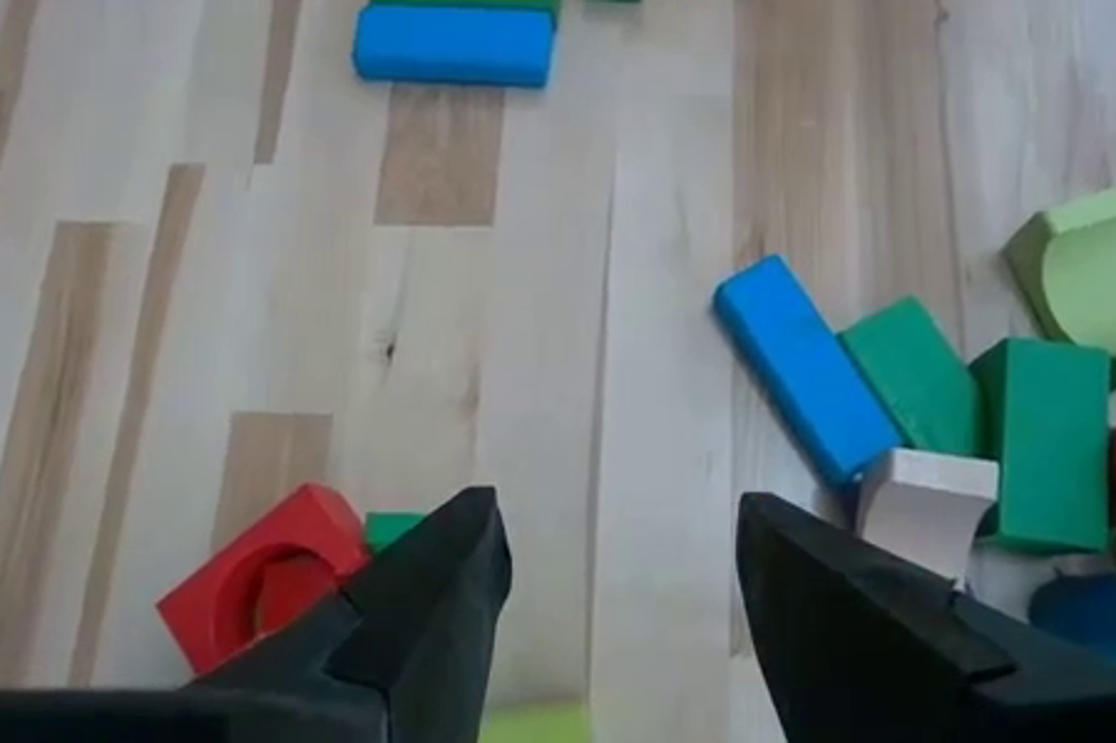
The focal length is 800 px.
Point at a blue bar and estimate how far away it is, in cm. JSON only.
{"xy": [473, 45], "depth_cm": 30.4}
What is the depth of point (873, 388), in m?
0.258
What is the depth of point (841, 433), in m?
0.253
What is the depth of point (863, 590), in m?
0.074
